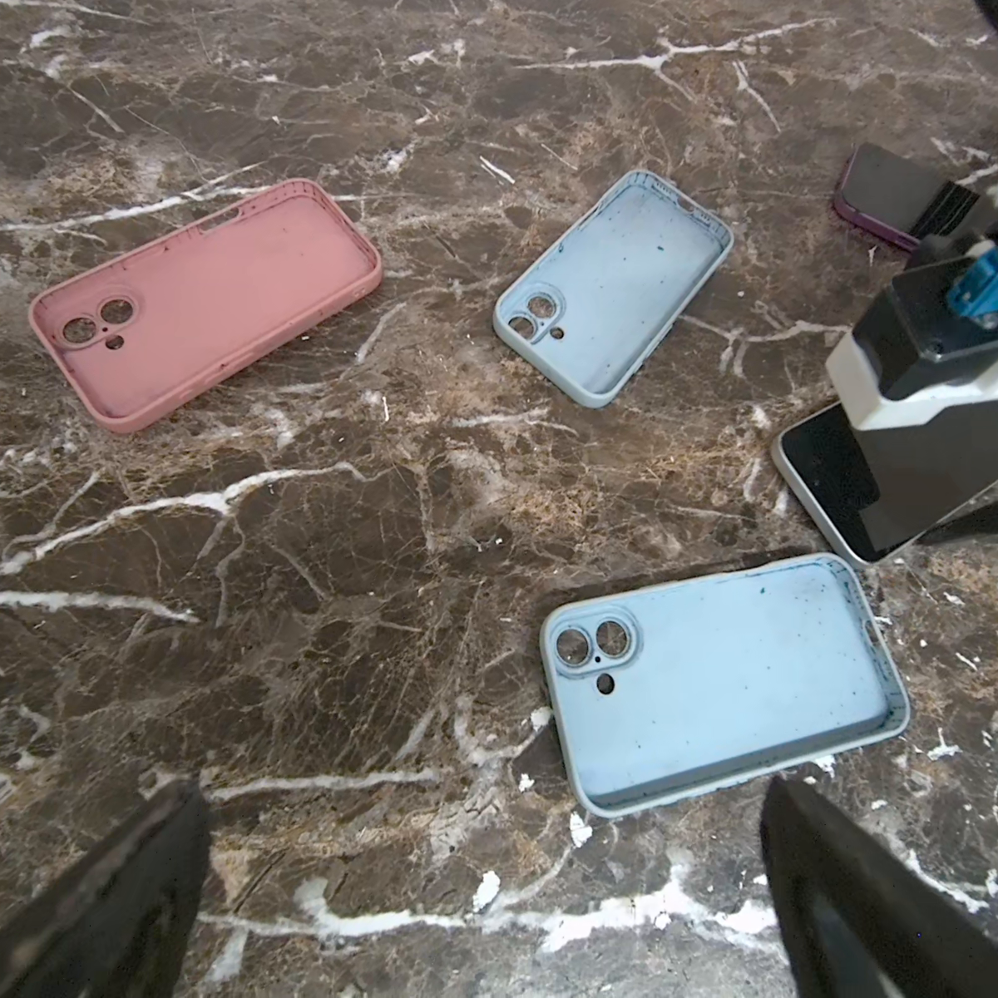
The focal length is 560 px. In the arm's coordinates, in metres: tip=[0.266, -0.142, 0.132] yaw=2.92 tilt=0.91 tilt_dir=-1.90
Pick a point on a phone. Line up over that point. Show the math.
Phone: pixel (895, 199)
Where the gripper would land: (436, 799)
Gap right in the image ≈ 0.282 m
Gap up in the image ≈ 0.315 m
Image right, in the arm's axes = (cos(yaw), sin(yaw)) = (cos(2.92), sin(2.92)) = (-0.976, 0.220)
Image up, in the arm's axes = (-sin(yaw), cos(yaw)) = (-0.220, -0.976)
Move = gap right × image right + gap up × image up = 0.282 × (-0.976, 0.220) + 0.315 × (-0.220, -0.976) = (-0.345, -0.245) m
Target = tip + move = (0.266, -0.142) + (-0.345, -0.245) = (-0.079, -0.387) m
Length of the move = √((-0.345)² + (-0.245)²) = 0.423 m
Lined up before moving (within 0.02 m)? 0.423 ≥ 0.02, so no
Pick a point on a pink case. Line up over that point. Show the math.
Pink case: pixel (157, 323)
Where the gripper would land: (436, 799)
Gap right in the image ≈ -0.135 m
Gap up in the image ≈ 0.187 m
Image right, in the arm's axes = (cos(yaw), sin(yaw)) = (cos(2.92), sin(2.92)) = (-0.976, 0.220)
Image up, in the arm's axes = (-sin(yaw), cos(yaw)) = (-0.220, -0.976)
Move = gap right × image right + gap up × image up = -0.135 × (-0.976, 0.220) + 0.187 × (-0.220, -0.976) = (0.091, -0.212) m
Target = tip + move = (0.266, -0.142) + (0.091, -0.212) = (0.357, -0.354) m
Length of the move = √(0.091² + (-0.212)²) = 0.231 m
Lined up before moving (within 0.02 m)? 0.231 ≥ 0.02, so no
